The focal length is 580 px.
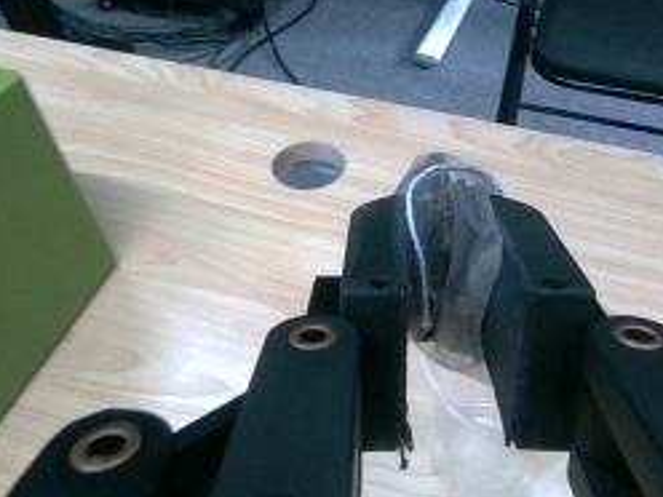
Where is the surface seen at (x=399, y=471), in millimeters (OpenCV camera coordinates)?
(31, 99, 260)

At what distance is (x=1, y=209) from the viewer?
0.261 m

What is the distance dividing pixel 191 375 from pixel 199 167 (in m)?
0.159

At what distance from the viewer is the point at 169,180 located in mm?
397

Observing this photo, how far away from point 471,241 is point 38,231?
249 mm

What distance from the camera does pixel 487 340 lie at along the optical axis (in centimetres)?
9.2

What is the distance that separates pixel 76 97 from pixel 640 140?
3.996 feet

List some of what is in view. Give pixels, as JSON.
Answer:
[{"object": "small clear plastic packet", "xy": [455, 249]}]

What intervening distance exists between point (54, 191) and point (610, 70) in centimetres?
72.9

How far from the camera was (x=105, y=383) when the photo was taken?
30.0 cm

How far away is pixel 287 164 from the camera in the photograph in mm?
417

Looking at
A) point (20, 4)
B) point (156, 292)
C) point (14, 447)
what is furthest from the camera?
point (20, 4)

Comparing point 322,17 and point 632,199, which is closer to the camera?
point 632,199

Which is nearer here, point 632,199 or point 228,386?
point 228,386

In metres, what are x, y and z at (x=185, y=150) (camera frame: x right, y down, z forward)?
(-0.101, -0.069, 0.416)

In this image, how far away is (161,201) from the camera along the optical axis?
0.383 metres

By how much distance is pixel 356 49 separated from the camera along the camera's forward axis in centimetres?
160.5

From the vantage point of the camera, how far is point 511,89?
0.902 meters
